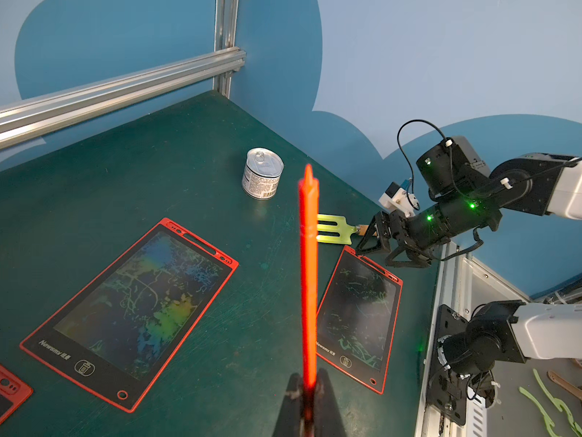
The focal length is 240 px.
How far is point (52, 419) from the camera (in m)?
0.25
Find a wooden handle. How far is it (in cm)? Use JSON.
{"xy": [554, 377], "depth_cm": 52.0}
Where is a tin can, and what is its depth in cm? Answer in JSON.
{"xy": [263, 169], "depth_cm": 45.9}
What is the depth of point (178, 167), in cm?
46.6
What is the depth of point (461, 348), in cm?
41.5
